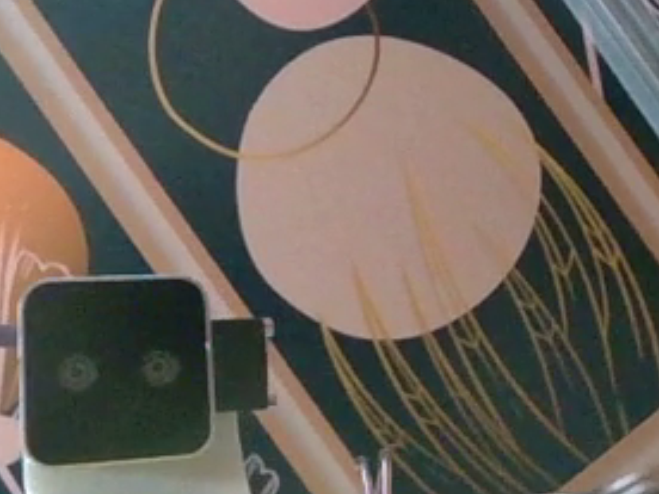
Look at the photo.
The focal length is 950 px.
Query: how about the spot at (466, 225), is it farther than 0.5 m from the camera
Result: Yes.
Query: Need depth of the spot at (543, 110) from the camera. Report lengths in meters. Answer in a sentence.
Result: I'd say 0.802 m.
Query: Which is further off, the spot at (99, 411) or the spot at (457, 125)? Answer in a sentence.
Result: The spot at (457, 125) is farther.
Query: How distant is the spot at (99, 411) from the spot at (466, 225)? Report lengths in meters. Tell me briefly.
Result: About 0.597 m.
Query: How far off is the spot at (512, 10) from the spot at (32, 323)? Report lengths in meters. Tell me briefly.
Result: Best guess: 0.675 m.
Query: Depth-wise, which is further back, the spot at (32, 323) or the spot at (3, 151)? Answer in a sentence.
Result: The spot at (3, 151) is further away.
Query: I'm checking: the spot at (512, 10) further than 0.3 m from the camera?
Result: Yes.
